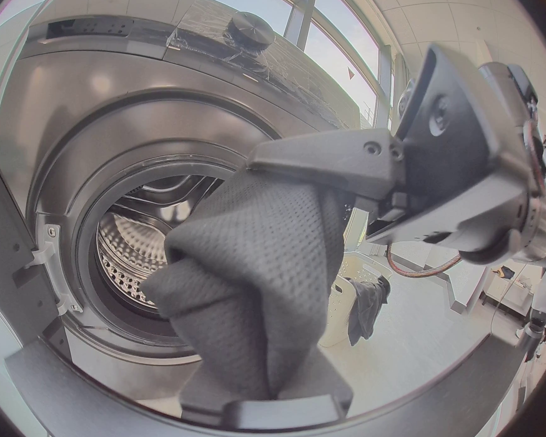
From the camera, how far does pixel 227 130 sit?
176mm

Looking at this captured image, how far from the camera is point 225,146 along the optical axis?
18.4 cm

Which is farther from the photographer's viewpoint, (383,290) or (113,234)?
(383,290)

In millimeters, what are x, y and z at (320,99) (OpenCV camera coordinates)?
(82, -198, 228)

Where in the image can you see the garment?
(255, 271)

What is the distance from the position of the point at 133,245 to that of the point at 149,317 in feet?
0.869

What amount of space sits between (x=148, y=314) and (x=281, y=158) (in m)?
0.361

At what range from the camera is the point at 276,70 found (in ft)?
0.553

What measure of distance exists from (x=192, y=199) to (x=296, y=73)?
1.333 ft

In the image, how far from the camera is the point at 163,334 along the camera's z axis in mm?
218

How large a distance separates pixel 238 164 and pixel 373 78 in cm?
226.8

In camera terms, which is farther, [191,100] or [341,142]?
[191,100]

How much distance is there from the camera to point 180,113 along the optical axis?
5.43 inches

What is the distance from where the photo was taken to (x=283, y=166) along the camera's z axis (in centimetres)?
7.4

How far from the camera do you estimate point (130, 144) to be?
0.120m

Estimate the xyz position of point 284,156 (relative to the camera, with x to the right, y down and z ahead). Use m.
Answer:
(0.006, -0.030, 0.075)

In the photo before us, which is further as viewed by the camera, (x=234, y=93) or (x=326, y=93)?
(x=326, y=93)

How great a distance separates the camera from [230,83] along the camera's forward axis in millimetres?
149
